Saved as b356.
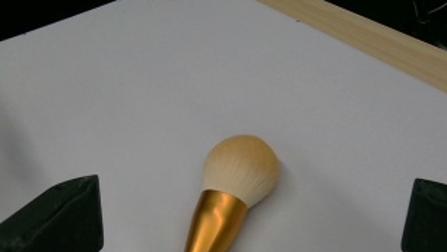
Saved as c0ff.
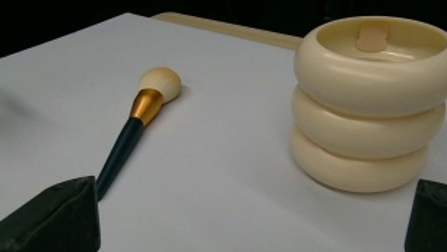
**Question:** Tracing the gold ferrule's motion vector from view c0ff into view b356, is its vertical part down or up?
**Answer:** Down

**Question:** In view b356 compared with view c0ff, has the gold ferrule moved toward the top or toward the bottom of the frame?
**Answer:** Toward the bottom

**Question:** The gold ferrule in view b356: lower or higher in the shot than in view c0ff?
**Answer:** Lower

